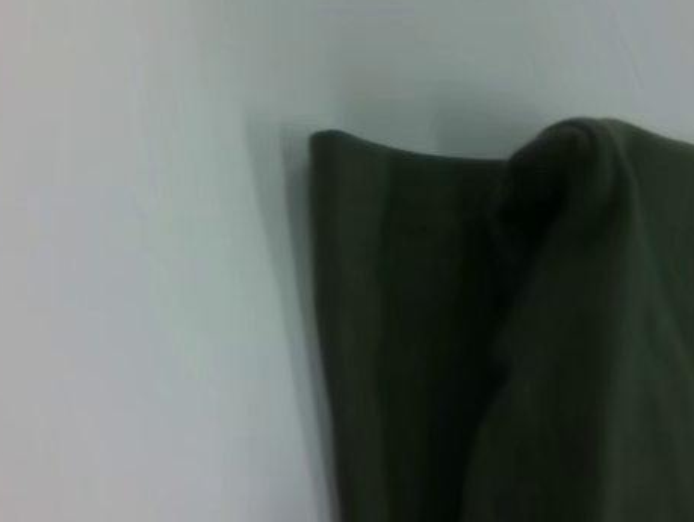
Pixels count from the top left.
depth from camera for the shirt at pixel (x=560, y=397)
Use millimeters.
Roughly 196 mm.

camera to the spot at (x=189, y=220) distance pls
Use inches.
It's 8 in away.

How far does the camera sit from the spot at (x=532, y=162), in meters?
Maybe 0.22 m.

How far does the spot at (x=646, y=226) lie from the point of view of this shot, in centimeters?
It's roughly 22 cm from the lens.

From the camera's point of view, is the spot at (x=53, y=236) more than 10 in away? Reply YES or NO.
NO

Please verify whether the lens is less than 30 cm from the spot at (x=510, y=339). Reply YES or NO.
YES

